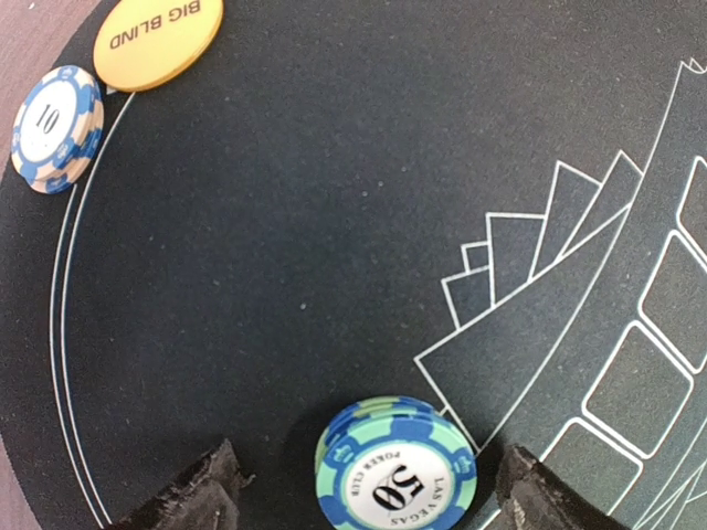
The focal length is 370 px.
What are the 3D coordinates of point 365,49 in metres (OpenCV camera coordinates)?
(0.001, -0.065, 0.093)

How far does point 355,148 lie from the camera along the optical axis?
9.4 cm

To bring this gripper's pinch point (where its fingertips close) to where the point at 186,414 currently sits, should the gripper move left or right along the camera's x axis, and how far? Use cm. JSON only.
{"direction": "left", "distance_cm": 5.2}

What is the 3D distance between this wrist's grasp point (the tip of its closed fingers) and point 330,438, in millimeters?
18

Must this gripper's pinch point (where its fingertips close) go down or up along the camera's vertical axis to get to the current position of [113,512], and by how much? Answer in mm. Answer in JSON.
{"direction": "down", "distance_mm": 32}

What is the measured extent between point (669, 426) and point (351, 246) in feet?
0.42

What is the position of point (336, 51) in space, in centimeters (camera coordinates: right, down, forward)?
(-0.8, -6.4, 9.3)

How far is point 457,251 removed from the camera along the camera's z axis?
0.09m

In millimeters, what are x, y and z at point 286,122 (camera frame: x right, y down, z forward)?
(-21, -42, 93)

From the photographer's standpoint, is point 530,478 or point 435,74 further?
point 435,74

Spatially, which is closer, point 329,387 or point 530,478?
point 530,478

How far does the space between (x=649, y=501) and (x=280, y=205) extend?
6.59 inches

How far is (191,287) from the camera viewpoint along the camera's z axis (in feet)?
0.31

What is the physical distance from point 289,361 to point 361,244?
3.5 centimetres

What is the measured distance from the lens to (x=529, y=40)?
0.307 feet

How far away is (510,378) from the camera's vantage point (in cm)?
9.4

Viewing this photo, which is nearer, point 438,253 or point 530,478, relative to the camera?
point 530,478

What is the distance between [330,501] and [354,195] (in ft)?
0.26

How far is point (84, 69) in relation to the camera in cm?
9.2

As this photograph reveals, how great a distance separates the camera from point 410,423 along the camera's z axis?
0.08 meters

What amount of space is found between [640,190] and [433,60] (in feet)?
0.25

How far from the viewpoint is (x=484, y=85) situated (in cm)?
9.4

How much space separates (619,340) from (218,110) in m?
0.14

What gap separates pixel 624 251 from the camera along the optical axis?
0.09 metres

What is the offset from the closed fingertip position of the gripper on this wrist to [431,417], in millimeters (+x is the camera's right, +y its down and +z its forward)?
(15, -19, -10)
